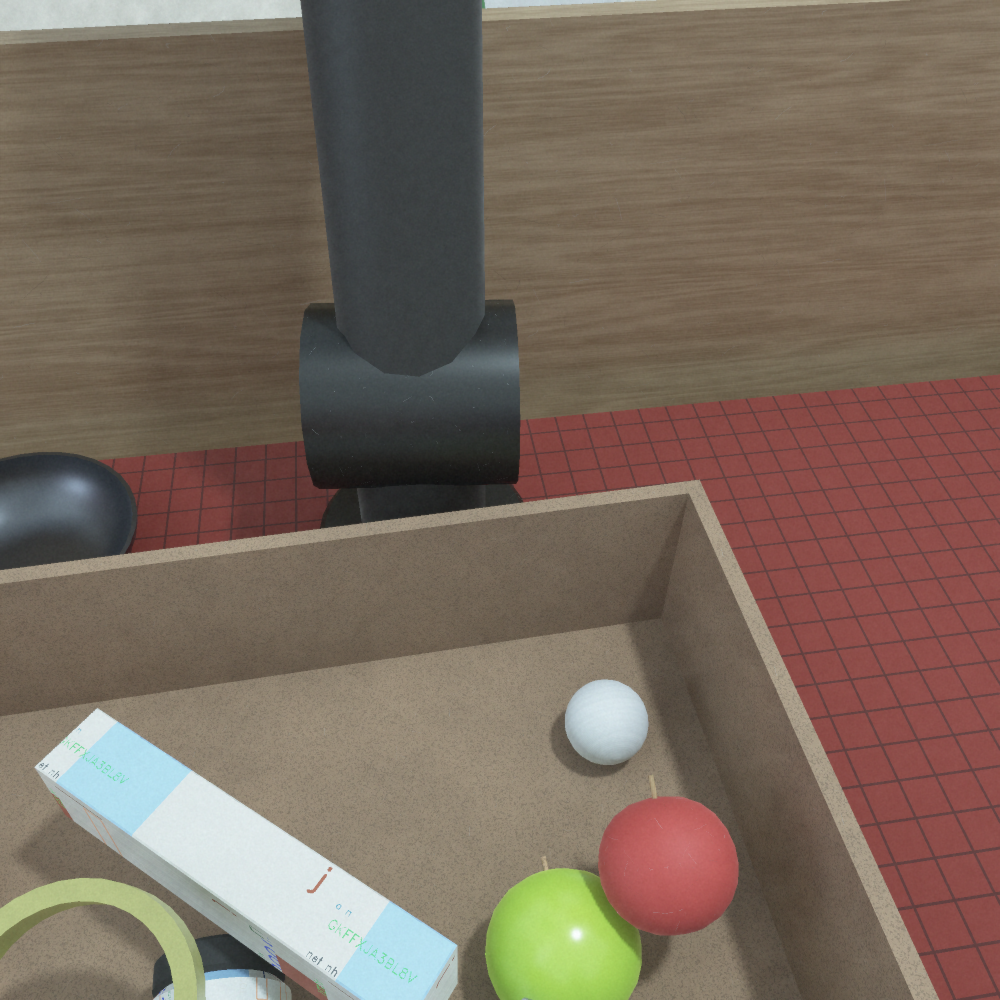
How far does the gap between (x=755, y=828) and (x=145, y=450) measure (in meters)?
0.54

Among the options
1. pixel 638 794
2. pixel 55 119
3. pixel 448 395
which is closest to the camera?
pixel 448 395

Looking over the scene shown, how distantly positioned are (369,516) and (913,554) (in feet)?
1.23

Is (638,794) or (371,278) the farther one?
(638,794)

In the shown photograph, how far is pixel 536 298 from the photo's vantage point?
2.326 feet

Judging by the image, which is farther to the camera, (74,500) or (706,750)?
(74,500)

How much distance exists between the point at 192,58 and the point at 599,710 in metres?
0.44

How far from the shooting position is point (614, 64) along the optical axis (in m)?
0.59

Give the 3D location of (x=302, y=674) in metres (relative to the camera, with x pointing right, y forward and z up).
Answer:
(-0.121, 0.579, -0.107)

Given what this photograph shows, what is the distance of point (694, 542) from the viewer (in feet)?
1.73

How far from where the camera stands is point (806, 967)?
1.460 ft

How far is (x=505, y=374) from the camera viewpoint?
49.3cm

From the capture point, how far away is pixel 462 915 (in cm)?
48.1

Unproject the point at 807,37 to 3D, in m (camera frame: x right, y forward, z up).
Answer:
(0.194, 0.596, 0.292)

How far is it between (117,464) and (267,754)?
0.933 ft

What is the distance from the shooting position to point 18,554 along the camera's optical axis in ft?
2.10

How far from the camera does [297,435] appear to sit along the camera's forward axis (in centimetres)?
77.2

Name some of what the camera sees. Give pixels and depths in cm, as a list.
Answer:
- ball (606, 722): 50.9 cm
